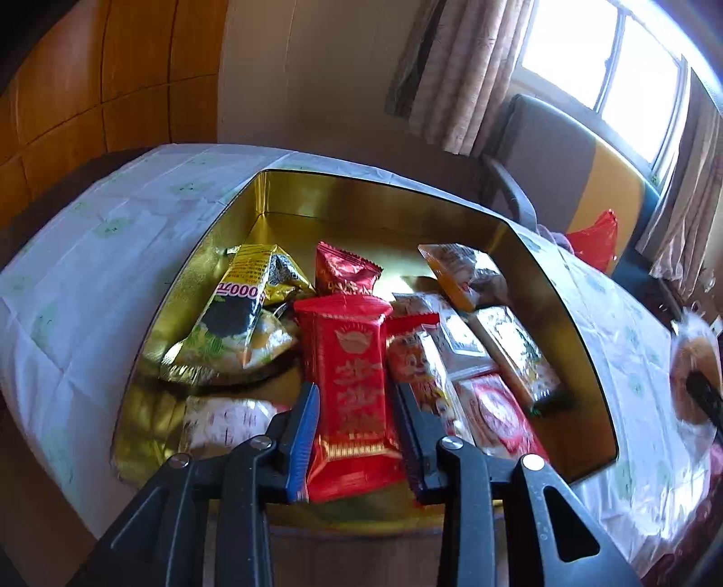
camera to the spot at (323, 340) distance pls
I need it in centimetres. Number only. 14.9
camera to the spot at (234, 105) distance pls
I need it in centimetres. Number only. 112.2
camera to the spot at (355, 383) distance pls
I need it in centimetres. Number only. 14.1
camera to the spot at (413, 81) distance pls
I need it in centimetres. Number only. 84.3
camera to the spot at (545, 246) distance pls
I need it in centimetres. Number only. 39.5
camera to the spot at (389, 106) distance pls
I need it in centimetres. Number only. 97.9
